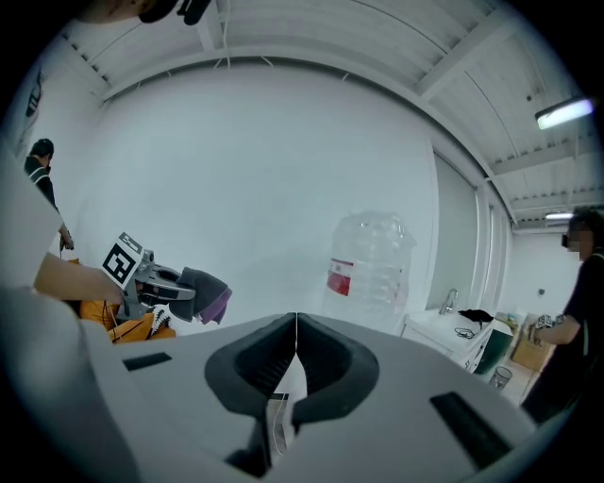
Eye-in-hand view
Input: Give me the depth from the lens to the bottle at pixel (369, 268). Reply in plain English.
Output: About 36.9 centimeters from the camera.
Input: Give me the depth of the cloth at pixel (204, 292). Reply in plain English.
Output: About 25.2 centimeters from the camera.
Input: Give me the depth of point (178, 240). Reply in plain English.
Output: About 64.3 centimeters from the camera.
